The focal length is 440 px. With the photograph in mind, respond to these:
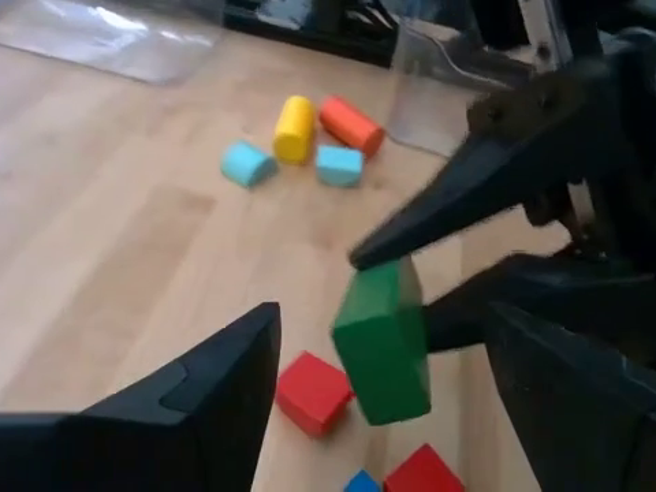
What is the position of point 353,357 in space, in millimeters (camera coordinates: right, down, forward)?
(5, 24, 94)

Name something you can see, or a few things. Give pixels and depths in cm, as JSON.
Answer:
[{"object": "green block", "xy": [383, 342], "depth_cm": 9.2}]

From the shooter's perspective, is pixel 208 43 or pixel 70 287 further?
pixel 208 43

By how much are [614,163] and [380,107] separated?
36.5 centimetres

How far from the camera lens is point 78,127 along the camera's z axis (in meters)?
0.368

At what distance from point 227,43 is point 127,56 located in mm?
110

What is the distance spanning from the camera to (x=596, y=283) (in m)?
0.127

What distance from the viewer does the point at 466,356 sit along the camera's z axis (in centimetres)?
27.3

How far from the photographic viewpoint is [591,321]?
5.13 inches

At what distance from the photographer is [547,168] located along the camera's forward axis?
0.122 metres

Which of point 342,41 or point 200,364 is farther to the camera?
point 342,41

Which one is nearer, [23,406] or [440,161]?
[23,406]

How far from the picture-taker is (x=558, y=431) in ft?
0.245

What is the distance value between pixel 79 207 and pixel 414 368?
11.56 inches

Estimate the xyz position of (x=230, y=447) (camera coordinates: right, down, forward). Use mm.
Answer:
(-16, 34, 74)

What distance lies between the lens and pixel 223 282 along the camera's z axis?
0.285 meters

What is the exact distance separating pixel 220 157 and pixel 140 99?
0.111 metres

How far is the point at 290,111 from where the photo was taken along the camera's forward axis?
15.11 inches
